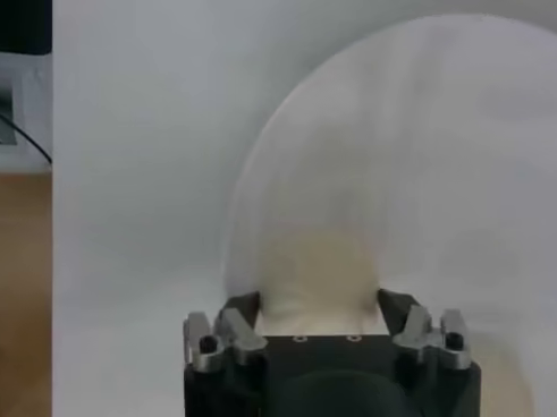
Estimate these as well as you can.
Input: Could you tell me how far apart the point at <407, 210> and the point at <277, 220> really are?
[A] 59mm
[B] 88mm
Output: [B] 88mm
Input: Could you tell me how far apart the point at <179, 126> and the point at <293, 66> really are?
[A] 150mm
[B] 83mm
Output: [B] 83mm
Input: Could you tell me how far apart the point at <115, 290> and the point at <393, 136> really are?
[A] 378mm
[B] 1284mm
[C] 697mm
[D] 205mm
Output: [D] 205mm
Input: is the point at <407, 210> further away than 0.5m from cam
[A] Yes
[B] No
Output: [B] No
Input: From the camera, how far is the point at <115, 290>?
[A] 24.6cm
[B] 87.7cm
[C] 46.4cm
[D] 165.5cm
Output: [A] 24.6cm
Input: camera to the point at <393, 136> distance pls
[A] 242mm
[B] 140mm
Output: [A] 242mm
